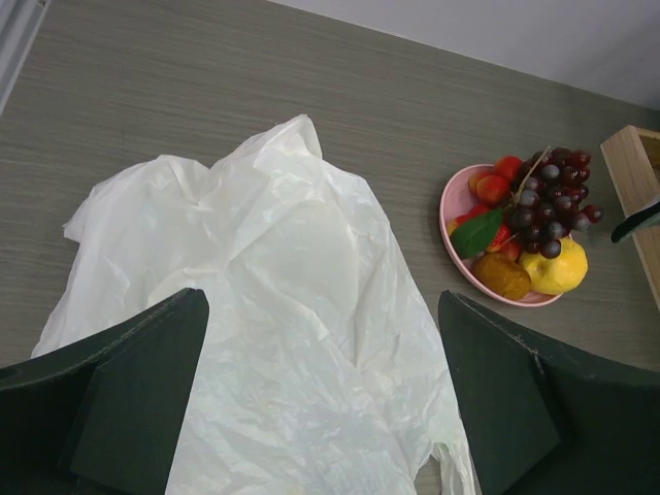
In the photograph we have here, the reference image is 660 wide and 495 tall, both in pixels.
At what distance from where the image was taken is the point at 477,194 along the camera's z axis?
506mm

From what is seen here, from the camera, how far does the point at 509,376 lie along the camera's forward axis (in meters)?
0.093

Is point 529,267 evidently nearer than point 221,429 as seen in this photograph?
No

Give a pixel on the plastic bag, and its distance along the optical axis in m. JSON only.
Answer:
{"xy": [273, 206], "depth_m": 0.281}

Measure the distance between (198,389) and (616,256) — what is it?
598 mm

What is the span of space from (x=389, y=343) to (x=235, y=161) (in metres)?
0.204

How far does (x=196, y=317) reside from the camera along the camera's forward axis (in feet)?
0.466

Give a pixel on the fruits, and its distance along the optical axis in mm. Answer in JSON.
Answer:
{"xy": [536, 221], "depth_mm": 430}

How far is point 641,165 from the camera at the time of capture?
2.014 ft

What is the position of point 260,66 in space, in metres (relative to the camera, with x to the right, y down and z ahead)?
(-0.093, -0.242, 0.532)

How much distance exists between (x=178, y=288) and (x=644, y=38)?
2.624ft

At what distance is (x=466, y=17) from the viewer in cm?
61.2

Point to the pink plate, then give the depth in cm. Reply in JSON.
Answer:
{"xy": [451, 206], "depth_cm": 51.6}

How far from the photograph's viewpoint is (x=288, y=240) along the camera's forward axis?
0.310 metres

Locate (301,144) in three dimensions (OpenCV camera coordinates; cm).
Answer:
(-2.0, -7.3, 28.1)

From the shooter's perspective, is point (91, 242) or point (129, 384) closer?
point (129, 384)

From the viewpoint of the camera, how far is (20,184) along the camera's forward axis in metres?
0.384

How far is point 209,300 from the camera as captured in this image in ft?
1.058

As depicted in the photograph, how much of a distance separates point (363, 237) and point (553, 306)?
33.2 cm

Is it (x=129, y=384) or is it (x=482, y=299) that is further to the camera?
(x=482, y=299)
